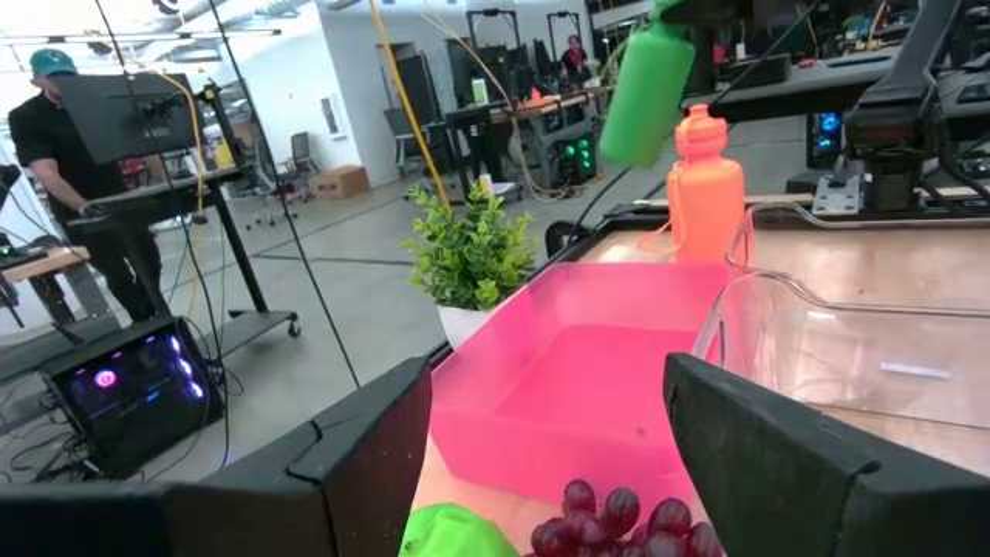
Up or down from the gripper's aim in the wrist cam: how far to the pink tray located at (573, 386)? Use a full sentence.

The tool-frame vertical offset from the gripper line to the pink tray located at (573, 386) comes out to 174 mm down.

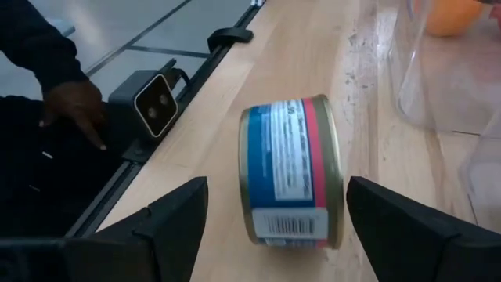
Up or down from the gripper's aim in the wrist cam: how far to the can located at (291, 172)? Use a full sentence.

The tool-frame vertical offset from the gripper line to the can located at (291, 172) comes out to 5 mm up.

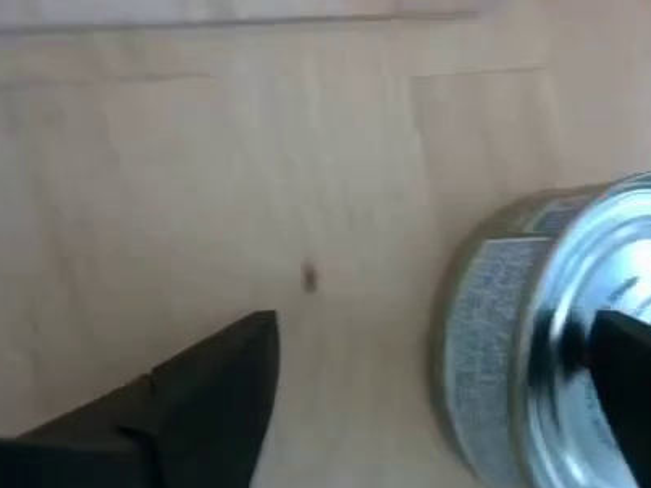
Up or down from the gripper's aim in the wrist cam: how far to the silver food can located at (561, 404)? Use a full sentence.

The tool-frame vertical offset from the gripper line to the silver food can located at (561, 404) comes out to 8 mm down.

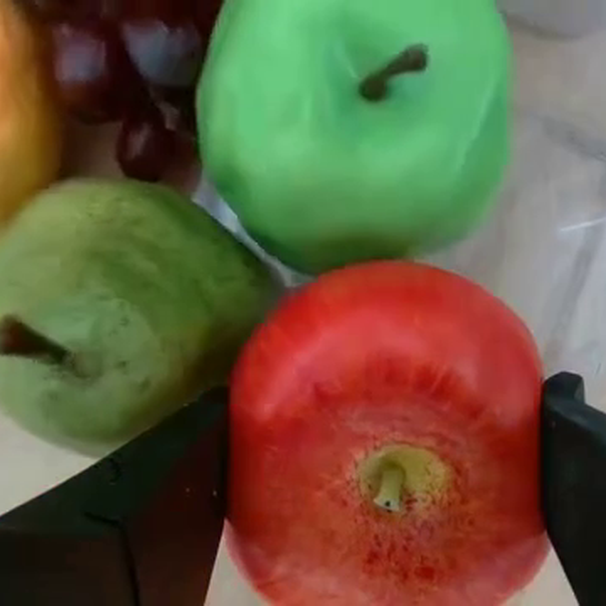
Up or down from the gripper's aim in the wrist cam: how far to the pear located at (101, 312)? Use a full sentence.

The tool-frame vertical offset from the gripper line to the pear located at (101, 312) comes out to 19 mm up.

